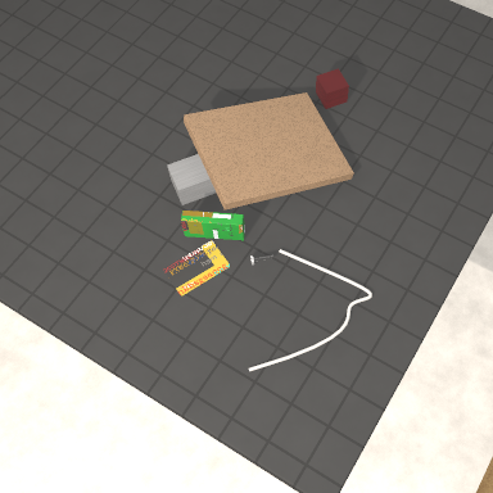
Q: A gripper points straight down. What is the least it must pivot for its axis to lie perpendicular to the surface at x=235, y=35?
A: 0°
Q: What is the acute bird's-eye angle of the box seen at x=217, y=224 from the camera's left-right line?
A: 6°
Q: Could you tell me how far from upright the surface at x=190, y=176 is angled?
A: 90°
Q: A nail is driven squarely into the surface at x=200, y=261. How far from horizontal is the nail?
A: 90°
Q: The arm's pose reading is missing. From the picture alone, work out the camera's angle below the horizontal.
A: 62°
